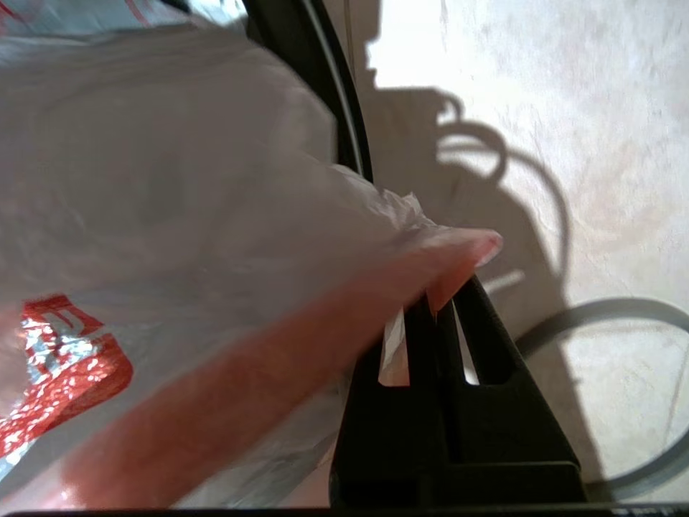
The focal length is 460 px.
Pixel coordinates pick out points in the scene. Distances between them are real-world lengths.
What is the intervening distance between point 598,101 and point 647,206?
0.332ft

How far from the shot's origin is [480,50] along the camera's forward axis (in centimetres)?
32.6

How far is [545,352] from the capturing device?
429 millimetres

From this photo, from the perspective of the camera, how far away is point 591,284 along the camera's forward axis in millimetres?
397

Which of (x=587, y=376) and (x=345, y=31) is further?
(x=587, y=376)

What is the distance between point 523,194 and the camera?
0.368 meters

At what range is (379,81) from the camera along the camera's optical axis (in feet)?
1.112

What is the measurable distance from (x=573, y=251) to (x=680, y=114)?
5.21 inches

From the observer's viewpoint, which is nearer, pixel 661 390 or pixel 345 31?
pixel 345 31

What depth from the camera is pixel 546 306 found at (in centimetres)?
40.9

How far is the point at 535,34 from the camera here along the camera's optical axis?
0.319 metres

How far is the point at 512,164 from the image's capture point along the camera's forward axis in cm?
35.8

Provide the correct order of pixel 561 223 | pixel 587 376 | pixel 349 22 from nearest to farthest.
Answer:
1. pixel 349 22
2. pixel 561 223
3. pixel 587 376

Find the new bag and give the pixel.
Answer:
[138, 215]

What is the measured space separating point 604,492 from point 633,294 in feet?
0.838

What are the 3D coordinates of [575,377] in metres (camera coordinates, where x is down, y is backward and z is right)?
(0.118, -0.440, 0.229)

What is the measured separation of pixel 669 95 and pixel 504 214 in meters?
0.150

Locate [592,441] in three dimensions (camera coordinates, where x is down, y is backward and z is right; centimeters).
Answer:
(19.7, -47.3, 26.6)
